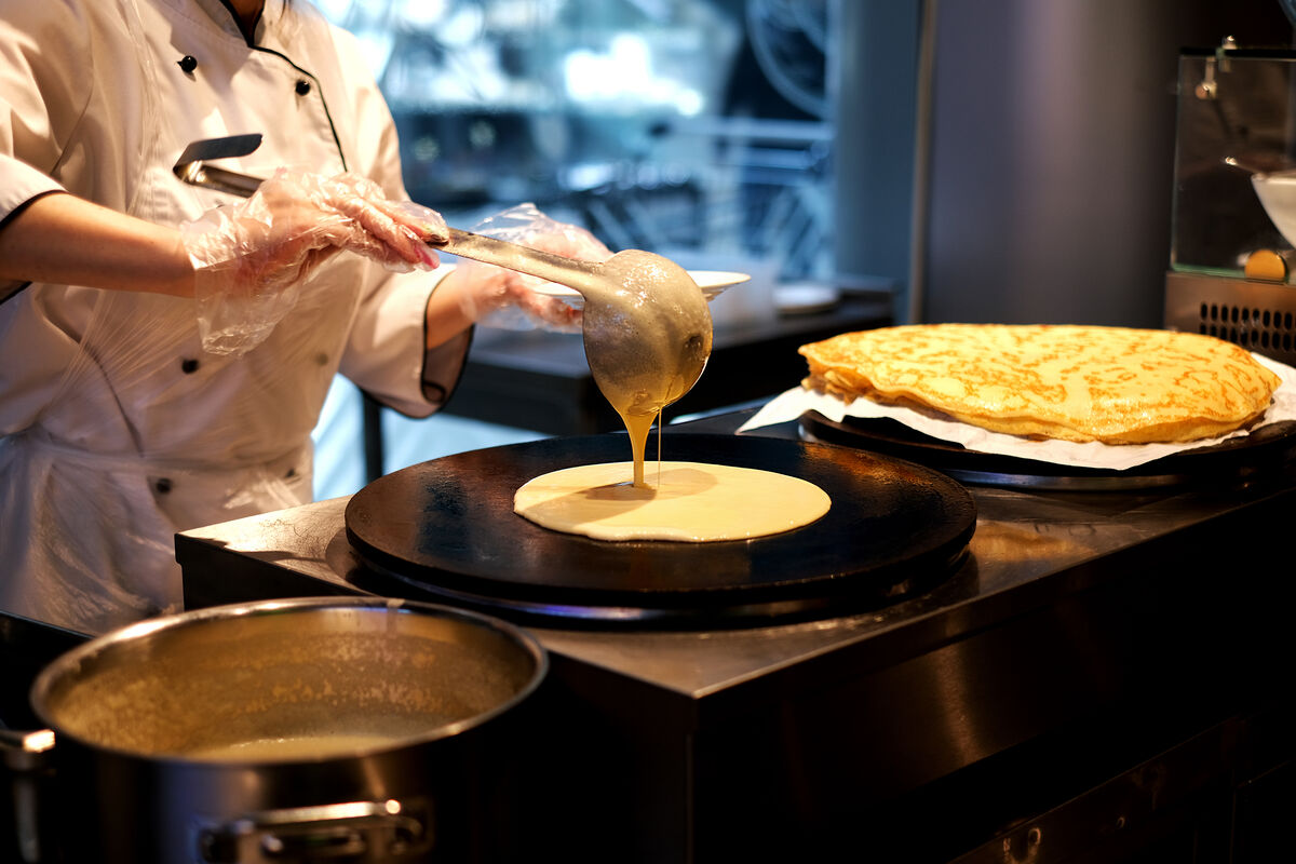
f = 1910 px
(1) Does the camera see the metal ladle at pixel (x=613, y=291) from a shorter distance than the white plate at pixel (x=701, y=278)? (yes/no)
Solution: yes
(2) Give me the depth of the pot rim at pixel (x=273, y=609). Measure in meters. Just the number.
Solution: 1.1
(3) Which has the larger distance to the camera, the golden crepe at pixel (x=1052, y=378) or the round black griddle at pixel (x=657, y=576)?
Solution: golden crepe
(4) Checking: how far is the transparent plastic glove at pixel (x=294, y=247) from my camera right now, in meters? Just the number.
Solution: 1.3
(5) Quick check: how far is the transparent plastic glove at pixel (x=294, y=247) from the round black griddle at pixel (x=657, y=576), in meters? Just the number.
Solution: 0.4
